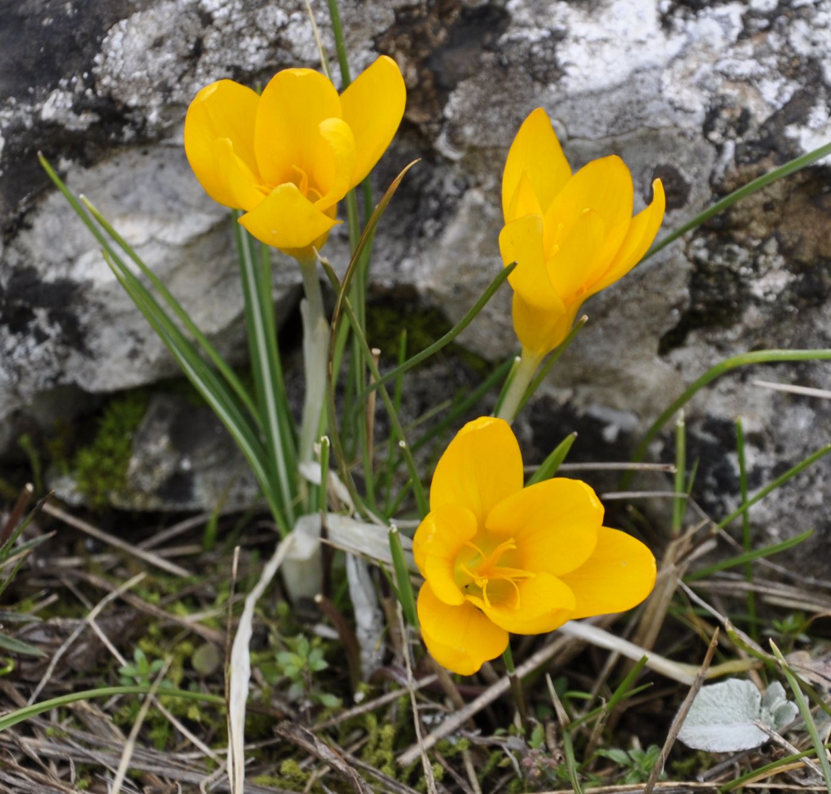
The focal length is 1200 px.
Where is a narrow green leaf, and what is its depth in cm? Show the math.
Location: (357, 330)
Edge pixels: (357, 507), (409, 163)
Size in pixels = √((409 − 357)² + (507 − 163)²) = 348 px
True size ≈ 7.1 cm
Depth = focal length × true size / size in pixels = 1200 × 7.1 / 348 = 24.5 cm
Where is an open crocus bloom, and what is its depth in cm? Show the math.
Location: (513, 552)
Edge pixels: (423, 521), (645, 596)
Size in pixels = √((645 − 423)² + (596 − 521)²) = 234 px
True size ≈ 4.6 cm
Depth = focal length × true size / size in pixels = 1200 × 4.6 / 234 = 23.6 cm
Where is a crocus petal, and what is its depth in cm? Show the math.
Location: (374, 111)
Edge pixels: (357, 183), (384, 55)
Size in pixels = √((384 − 357)² + (183 − 55)²) = 131 px
True size ≈ 2.6 cm
Depth = focal length × true size / size in pixels = 1200 × 2.6 / 131 = 23.8 cm
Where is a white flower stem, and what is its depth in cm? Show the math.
Location: (313, 357)
Edge pixels: (311, 461), (313, 256)
Size in pixels = √((313 − 311)² + (461 − 256)²) = 205 px
True size ≈ 4.7 cm
Depth = focal length × true size / size in pixels = 1200 × 4.7 / 205 = 27.5 cm
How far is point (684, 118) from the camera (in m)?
0.282
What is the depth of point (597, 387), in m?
0.317
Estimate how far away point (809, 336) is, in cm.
29.3
